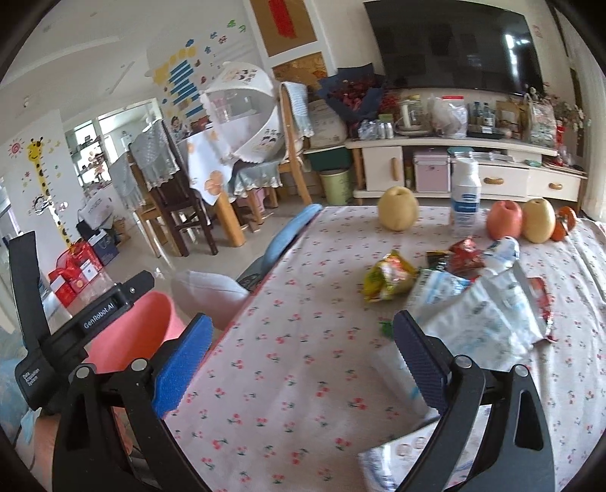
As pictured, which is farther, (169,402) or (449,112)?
(449,112)

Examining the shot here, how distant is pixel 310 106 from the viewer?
1391 millimetres

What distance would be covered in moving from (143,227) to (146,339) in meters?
1.70

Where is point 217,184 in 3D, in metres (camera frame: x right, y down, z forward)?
(-0.510, -0.386, 1.267)

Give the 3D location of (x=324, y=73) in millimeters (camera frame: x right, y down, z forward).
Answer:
(135, -1245, 1295)

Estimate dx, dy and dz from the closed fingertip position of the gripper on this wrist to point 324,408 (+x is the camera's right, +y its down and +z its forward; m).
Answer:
(0.018, 0.119, 0.062)

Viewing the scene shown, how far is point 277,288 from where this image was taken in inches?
14.24

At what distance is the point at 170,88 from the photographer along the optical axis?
1.77 meters

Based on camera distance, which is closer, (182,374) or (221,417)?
(182,374)

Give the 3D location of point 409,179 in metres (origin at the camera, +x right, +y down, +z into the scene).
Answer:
(0.645, -0.442, 1.294)

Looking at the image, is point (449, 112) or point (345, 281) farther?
point (449, 112)

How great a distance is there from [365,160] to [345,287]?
1.20 m

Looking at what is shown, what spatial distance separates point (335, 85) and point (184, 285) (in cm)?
144.1

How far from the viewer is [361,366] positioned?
222 mm

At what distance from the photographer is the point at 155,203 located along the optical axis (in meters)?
1.39

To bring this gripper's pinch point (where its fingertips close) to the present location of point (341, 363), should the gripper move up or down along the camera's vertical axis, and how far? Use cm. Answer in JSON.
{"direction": "down", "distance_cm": 8.6}

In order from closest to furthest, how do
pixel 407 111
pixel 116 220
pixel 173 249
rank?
pixel 407 111
pixel 173 249
pixel 116 220

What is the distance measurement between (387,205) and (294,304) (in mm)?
234

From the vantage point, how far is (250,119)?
1284mm

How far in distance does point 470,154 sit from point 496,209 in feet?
3.62

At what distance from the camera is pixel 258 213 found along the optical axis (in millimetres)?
1710

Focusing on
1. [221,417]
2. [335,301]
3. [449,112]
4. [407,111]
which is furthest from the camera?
[407,111]

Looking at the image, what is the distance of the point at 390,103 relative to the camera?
1.20 m

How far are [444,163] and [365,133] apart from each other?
491 millimetres

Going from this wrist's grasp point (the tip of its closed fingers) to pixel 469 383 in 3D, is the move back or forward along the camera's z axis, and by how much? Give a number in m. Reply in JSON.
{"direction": "back", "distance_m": 0.077}

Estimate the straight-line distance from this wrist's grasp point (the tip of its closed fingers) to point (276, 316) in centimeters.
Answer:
19.7

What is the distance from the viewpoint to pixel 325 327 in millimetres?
278
